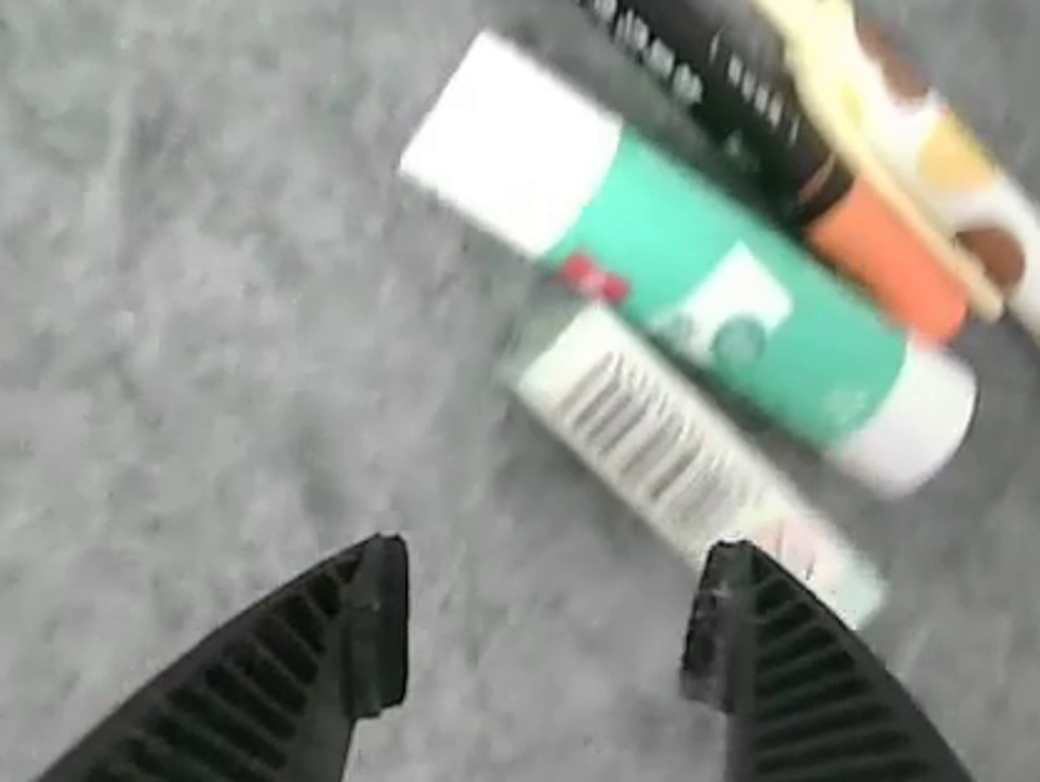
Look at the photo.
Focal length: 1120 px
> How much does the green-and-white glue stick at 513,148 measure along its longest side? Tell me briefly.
Best guess, 8.5 centimeters.
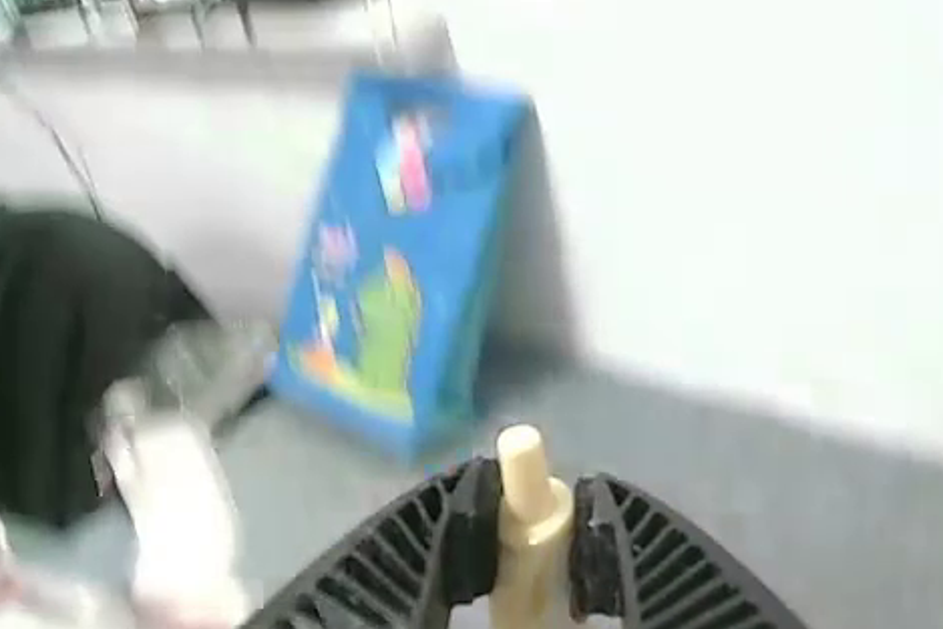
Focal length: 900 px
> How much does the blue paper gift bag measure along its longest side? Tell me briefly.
Best guess, 28.1 centimeters.
